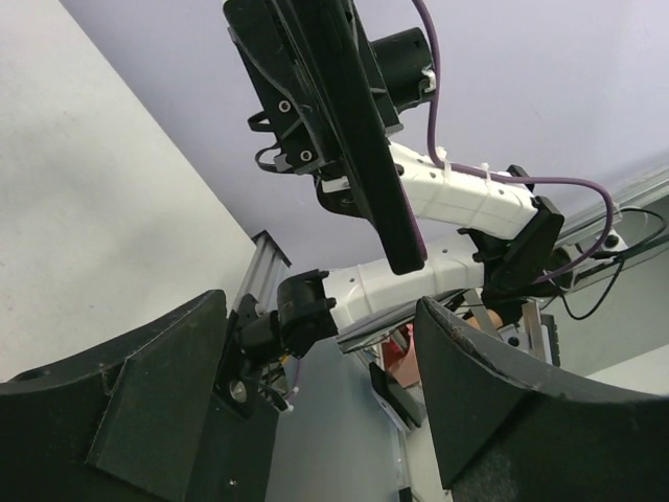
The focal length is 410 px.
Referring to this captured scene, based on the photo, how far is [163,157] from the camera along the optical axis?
24.96 inches

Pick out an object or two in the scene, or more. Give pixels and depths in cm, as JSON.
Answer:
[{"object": "lavender wall", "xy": [544, 94], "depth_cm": 70.3}]

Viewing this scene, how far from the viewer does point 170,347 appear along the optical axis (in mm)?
103

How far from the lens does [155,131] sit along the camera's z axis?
0.649m

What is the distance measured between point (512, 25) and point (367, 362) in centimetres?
74.6

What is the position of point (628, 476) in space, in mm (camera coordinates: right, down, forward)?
(34, 25, 47)

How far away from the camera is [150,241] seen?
509 mm

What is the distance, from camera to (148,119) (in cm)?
64.8

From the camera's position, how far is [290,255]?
844 millimetres

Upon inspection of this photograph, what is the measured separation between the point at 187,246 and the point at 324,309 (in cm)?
22.5

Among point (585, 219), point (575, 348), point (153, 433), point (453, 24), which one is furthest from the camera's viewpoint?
point (575, 348)

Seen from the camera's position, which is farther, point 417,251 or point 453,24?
point 453,24

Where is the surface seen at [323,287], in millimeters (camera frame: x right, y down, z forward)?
(-11, 39, 510)

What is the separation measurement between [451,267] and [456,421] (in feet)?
1.345

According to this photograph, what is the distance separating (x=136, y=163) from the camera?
56.2cm

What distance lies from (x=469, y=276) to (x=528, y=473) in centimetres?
45.9

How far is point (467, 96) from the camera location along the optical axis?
0.708 metres

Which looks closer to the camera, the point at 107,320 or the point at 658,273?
the point at 107,320
